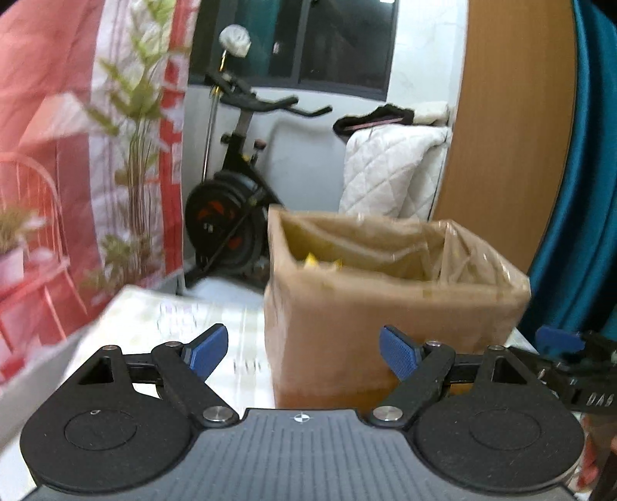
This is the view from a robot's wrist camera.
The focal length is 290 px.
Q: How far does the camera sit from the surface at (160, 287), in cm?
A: 108.1 centimetres
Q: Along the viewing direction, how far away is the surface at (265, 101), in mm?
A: 910 millimetres
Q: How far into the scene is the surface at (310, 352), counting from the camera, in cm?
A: 24.1 centimetres
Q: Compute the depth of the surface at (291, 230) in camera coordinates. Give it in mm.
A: 398 millimetres
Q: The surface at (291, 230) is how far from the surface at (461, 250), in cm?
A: 25.7 centimetres
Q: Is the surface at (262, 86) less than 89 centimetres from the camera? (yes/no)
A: No
